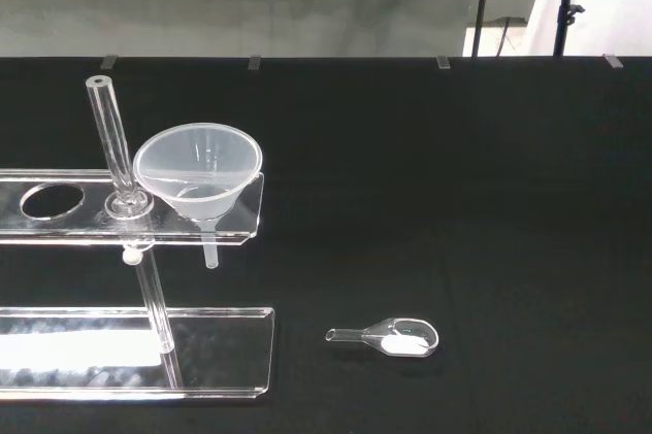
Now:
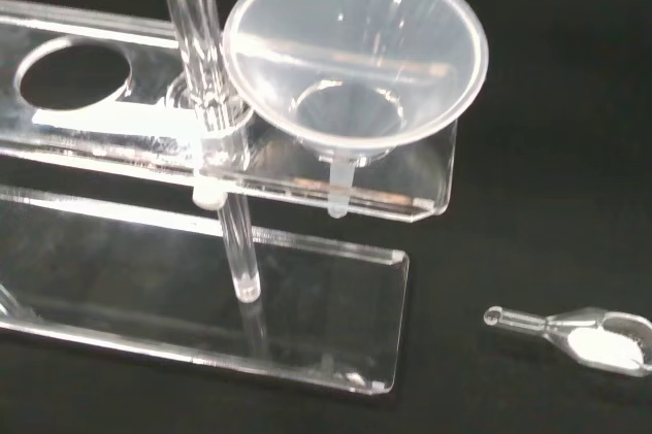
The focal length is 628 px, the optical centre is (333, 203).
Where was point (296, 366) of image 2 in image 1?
[201, 388]
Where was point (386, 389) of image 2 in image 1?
[263, 390]
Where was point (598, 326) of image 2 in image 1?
[393, 328]
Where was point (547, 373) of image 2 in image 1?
[368, 366]
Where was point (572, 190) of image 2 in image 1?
[380, 257]
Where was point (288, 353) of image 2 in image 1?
[196, 380]
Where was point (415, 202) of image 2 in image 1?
[242, 233]
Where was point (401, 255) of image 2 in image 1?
[269, 309]
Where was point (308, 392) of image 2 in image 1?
[211, 401]
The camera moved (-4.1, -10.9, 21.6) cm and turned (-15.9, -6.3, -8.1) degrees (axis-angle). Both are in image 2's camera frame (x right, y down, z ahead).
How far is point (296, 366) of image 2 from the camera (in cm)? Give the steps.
Same point in image 1: (201, 388)
Lens distortion: small
Corrected for the turn = (201, 388) rotated by (15.9, 6.3, 8.1) degrees = (264, 193)
Disparity in y = 193 - 366 = -173 px
Pixels from centre = 193 - 203 = -10 px
Depth = (focal length * move down - pixels from centre * move ahead) / disparity = (628 * (-10.9) - (-10) * 21.6) / (-173) = (-6845.2 - (-216)) / (-173) = -6629.2 / (-173) = 38.3 cm
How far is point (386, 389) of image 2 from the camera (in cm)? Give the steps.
Same point in image 1: (263, 390)
Lens distortion: small
Corrected for the turn = (263, 390) rotated by (15.9, 6.3, 8.1) degrees = (322, 204)
Disparity in y = 204 - 389 = -185 px
Pixels from centre = 204 - 203 = 1 px
Depth = (focal length * move down - pixels from centre * move ahead) / disparity = (628 * (-10.9) - 1 * 21.6) / (-185) = (-6845.2 - 21.6) / (-185) = -6866.8 / (-185) = 37.1 cm
